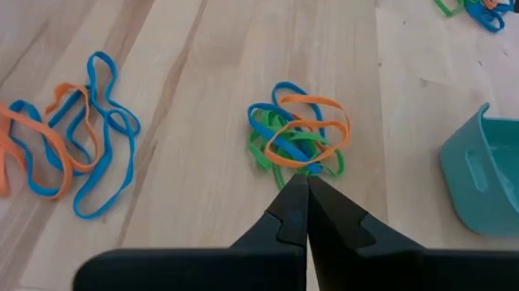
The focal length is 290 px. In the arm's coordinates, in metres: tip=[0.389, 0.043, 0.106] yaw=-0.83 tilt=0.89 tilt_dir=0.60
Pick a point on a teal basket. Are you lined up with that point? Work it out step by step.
Teal basket: pixel (504, 154)
Where the gripper would land if lowered vertically: (266, 242)
Gap right in the picture: about 0.230 m
Gap up in the picture: about 0.089 m
Picture right, in the arm's axes = (cos(yaw), sin(yaw)) = (cos(-0.83), sin(-0.83)) = (0.675, -0.738)
Picture up, in the arm's axes = (-sin(yaw), cos(yaw)) = (0.738, 0.675)
Move = gap right * picture right + gap up * picture up = 0.230 * (0.675, -0.738) + 0.089 * (0.738, 0.675) = (0.221, -0.110) m
New position = tip + move = (0.389, 0.043) + (0.221, -0.110) = (0.610, -0.067) m
Length of the move = sqrt(0.221^2 + (-0.110)^2) = 0.247 m
Lined up (within 0.02 m)? 0.247 >= 0.02, so no
